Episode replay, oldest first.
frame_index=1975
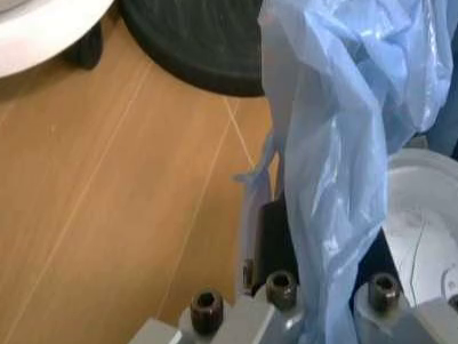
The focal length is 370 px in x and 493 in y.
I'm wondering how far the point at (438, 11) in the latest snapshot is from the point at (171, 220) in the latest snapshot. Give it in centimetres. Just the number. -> 43.0
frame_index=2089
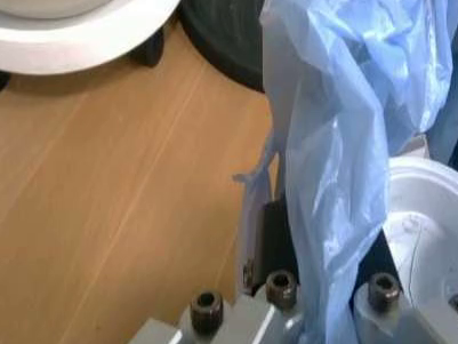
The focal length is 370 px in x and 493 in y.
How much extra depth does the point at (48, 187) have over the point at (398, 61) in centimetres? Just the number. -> 45.0
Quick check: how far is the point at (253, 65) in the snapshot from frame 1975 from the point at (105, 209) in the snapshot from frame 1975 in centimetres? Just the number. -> 25.9
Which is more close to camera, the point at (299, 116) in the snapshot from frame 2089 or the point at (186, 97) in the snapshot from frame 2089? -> point at (299, 116) in the snapshot from frame 2089
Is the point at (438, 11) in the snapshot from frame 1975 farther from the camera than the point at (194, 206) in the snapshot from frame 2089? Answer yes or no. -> No.
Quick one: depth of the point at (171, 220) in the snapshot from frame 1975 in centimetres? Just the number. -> 50.2
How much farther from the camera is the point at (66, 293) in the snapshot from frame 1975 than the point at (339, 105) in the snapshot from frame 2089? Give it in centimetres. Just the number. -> 37.9
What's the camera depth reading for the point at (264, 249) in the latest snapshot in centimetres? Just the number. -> 10.8
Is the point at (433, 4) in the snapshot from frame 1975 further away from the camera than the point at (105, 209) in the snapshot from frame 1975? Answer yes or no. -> No.
